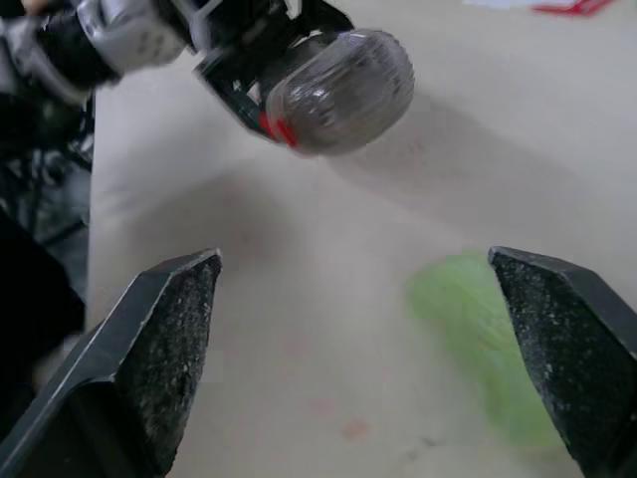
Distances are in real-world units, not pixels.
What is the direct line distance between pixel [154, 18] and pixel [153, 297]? Best guess: 305 millimetres.
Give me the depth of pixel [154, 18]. Close to 294 millimetres.
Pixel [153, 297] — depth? The camera is 67 millimetres from pixel [153, 297].
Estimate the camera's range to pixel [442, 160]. Close to 287 millimetres.
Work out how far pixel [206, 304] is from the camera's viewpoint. Depth: 88 millimetres.
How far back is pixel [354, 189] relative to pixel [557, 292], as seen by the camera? Estimated 210 millimetres.
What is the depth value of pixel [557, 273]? Pixel [557, 273] sits about 74 millimetres away.
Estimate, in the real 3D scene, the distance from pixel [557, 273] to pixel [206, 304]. I get 74 millimetres.
